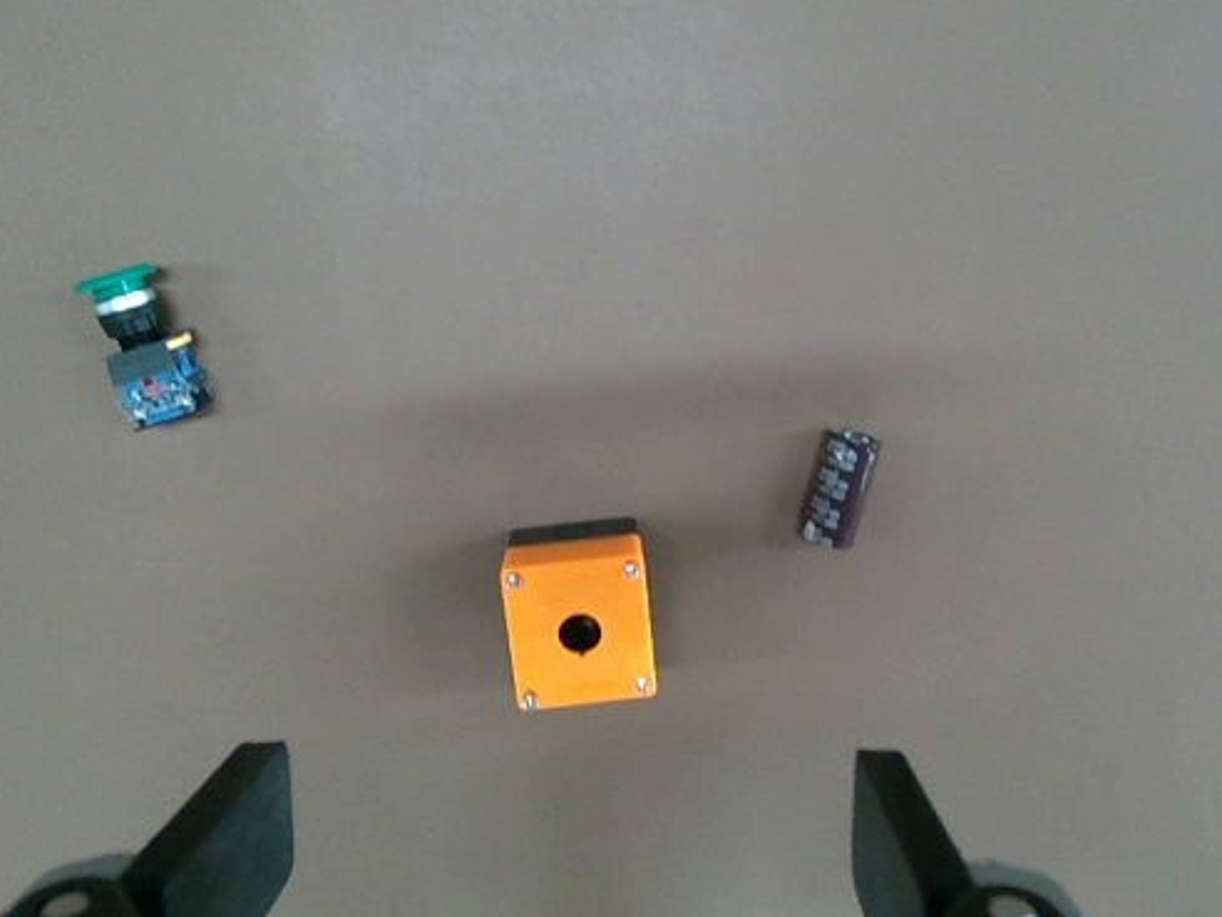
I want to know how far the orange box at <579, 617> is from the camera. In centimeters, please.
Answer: Its depth is about 50.0 centimeters.
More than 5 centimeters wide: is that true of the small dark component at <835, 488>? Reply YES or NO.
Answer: NO
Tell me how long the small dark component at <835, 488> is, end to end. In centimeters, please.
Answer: About 6.5 centimeters, I think.
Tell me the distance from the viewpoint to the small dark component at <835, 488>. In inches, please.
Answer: Around 20.5 inches.
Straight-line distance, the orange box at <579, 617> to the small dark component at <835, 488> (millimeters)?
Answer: Close to 154 millimeters.
